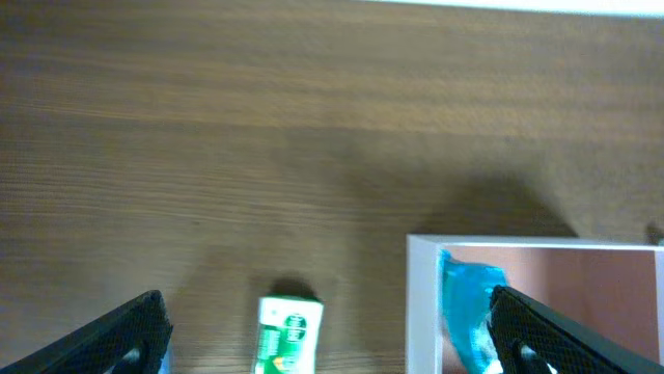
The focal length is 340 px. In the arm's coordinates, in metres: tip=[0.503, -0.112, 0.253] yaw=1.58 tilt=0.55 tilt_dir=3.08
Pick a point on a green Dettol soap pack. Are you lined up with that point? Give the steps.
Green Dettol soap pack: pixel (288, 313)
Going straight down, the gripper lands at: (321, 243)
Error right in the image ≈ -0.030 m
Error up in the image ≈ -0.064 m
Image right, in the arm's axes = (cos(yaw), sin(yaw)) = (cos(1.58), sin(1.58)) = (-0.009, 1.000)
Image up, in the arm's axes = (-sin(yaw), cos(yaw)) = (-1.000, -0.009)
Move = error right * image right + error up * image up = -0.030 * (-0.009, 1.000) + (-0.064) * (-1.000, -0.009) = (0.064, -0.029) m
Target = tip + move = (0.503, -0.112) + (0.064, -0.029) = (0.567, -0.141) m
Length of the move = sqrt(0.064^2 + (-0.029)^2) = 0.070 m
Lined up (within 0.02 m)? 0.070 >= 0.02, so no
